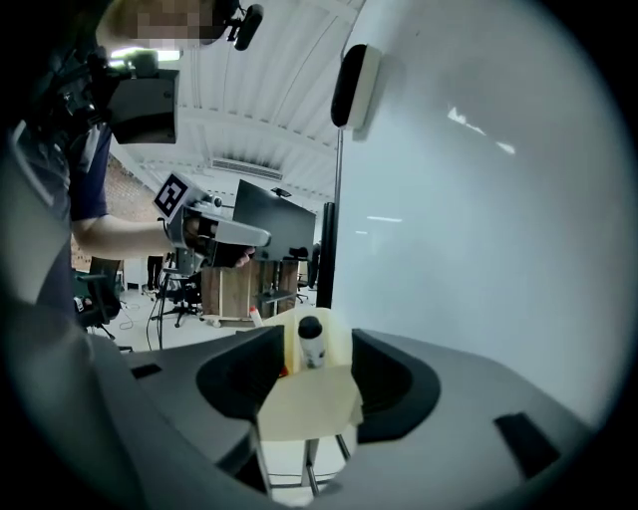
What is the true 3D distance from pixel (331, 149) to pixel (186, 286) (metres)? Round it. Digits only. 3.21
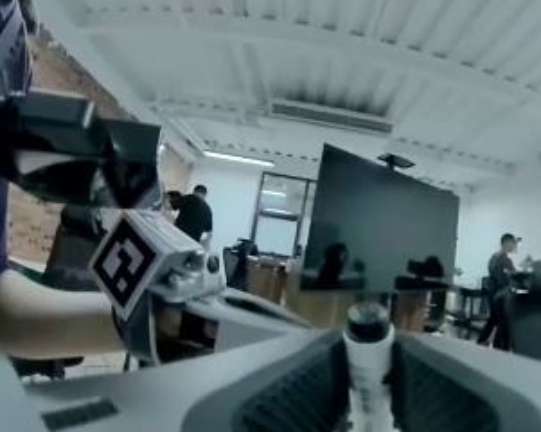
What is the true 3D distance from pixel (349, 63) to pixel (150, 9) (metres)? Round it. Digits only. 1.99
